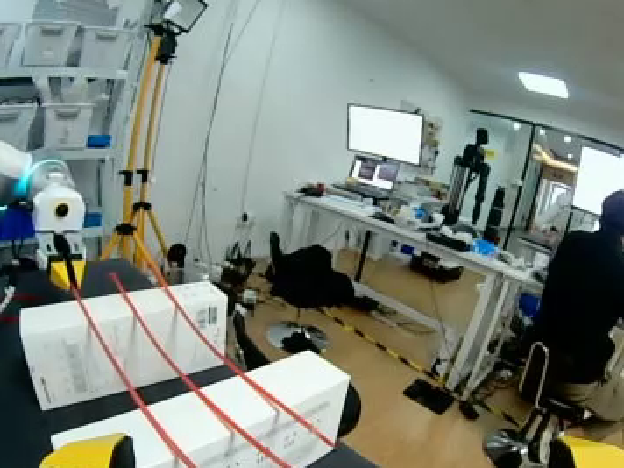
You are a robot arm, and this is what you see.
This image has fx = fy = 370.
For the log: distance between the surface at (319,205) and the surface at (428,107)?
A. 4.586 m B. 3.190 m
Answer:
B. 3.190 m
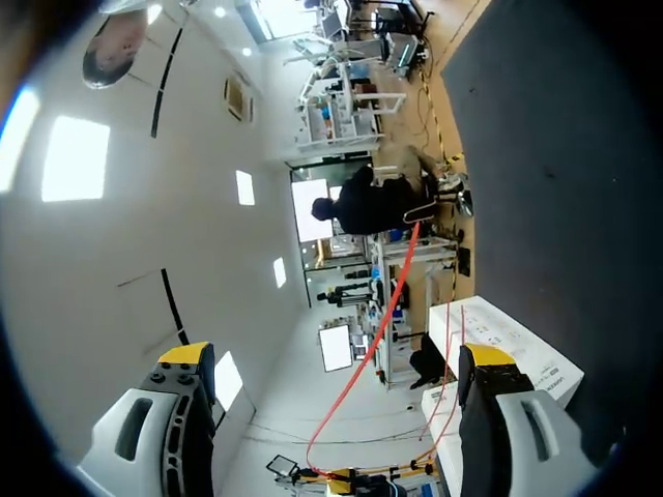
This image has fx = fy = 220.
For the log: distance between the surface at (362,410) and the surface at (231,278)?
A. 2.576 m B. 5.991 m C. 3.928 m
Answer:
A. 2.576 m
